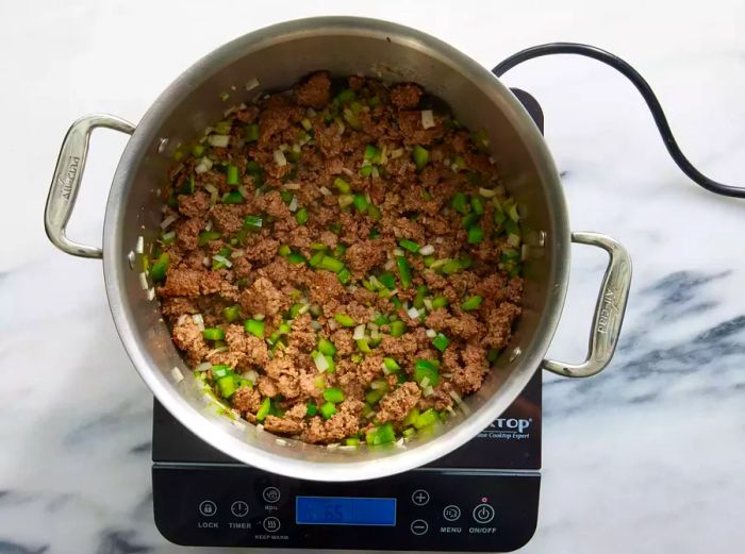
Query: Can you see whether the pot rim near column 119, row 256 or point column 674, row 95 is farther from the camera?
Result: point column 674, row 95
Query: Depth reading at the black electrical cable near column 643, row 91?
Result: 83.6 cm
Query: What depth does the camera see the pot handle near column 602, row 309 at?
Result: 74.4 cm
